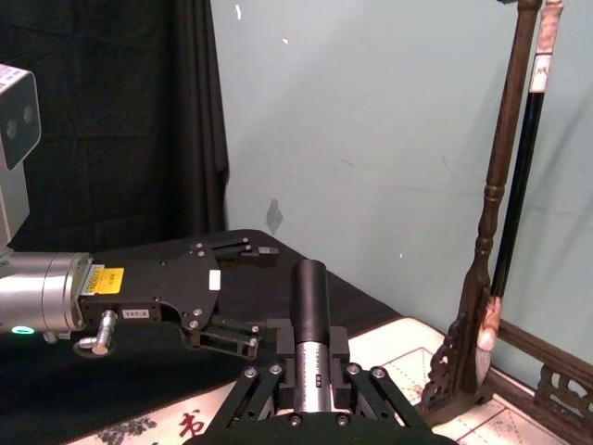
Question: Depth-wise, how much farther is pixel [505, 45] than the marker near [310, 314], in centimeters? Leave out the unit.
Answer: 17

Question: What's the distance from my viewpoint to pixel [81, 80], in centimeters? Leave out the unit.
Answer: 71

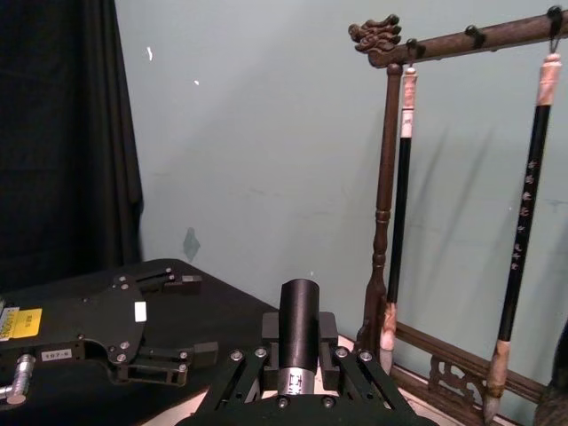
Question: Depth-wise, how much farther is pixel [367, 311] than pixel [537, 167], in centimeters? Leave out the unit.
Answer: 11

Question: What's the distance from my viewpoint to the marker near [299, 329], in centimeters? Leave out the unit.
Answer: 16

